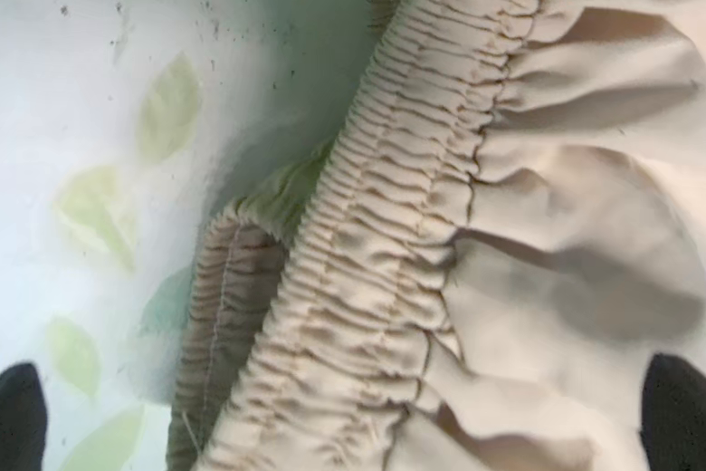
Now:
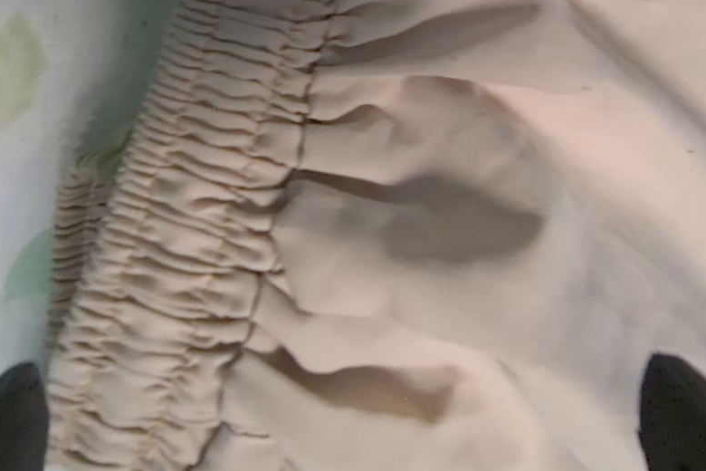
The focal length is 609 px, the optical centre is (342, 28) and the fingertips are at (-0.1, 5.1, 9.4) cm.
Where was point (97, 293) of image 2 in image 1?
[276, 347]
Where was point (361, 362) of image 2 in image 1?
[512, 429]
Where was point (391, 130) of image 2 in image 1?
[548, 196]
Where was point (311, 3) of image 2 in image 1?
[487, 67]
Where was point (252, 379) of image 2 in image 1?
[423, 440]
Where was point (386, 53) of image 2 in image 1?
[553, 121]
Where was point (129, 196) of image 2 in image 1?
[312, 248]
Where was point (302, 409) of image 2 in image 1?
out of view
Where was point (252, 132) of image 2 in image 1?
[426, 189]
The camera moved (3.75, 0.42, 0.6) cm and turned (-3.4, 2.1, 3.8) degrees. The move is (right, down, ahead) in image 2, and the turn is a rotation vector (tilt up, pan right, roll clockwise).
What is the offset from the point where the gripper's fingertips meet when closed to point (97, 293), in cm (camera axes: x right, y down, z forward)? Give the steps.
Same point in image 1: (276, 347)
Lens distortion: small
Corrected for the turn = (276, 347) rotated by (3.4, -2.1, -3.8) degrees = (275, 308)
Disparity in x = 275 - 97 = 178 px
Pixels from centre = 275 - 342 = -67 px
Depth = (focal length * move right - pixels from centre * move ahead) / disparity = (609 * 3.75 - (-67) * 0.6) / 178 = (2283.75 - (-40.2)) / 178 = 2323.95 / 178 = 13.1 cm
Right of the camera ~ -5.2 cm
Down from the camera ~ 5.3 cm
Offset = (right, down, depth) - fingertips = (-5.2, 5.3, 13.1) - (-0.1, 5.1, 9.4) = (-5.1, 0.2, 3.7) cm
Is that point where the fingertips would close? no
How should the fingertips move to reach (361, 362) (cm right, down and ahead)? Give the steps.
Same point in image 1: (512, 429)
Lens distortion: small
Corrected for the turn = (512, 429) rotated by (3.4, -2.1, -3.8) degrees = (506, 365)
Disparity in x = 506 - 361 = 145 px
Pixels from centre = 506 - 342 = 164 px
Depth = (focal length * move right - pixels from centre * move ahead) / disparity = (609 * 3.75 - 164 * 0.6) / 145 = (2283.75 - 98.4) / 145 = 2185.35 / 145 = 15.1 cm
Right of the camera ~ 0.5 cm
Down from the camera ~ 7.7 cm
Offset = (right, down, depth) - fingertips = (0.5, 7.7, 15.1) - (-0.1, 5.1, 9.4) = (0.6, 2.6, 5.7) cm
Is that point where the fingertips would close? no
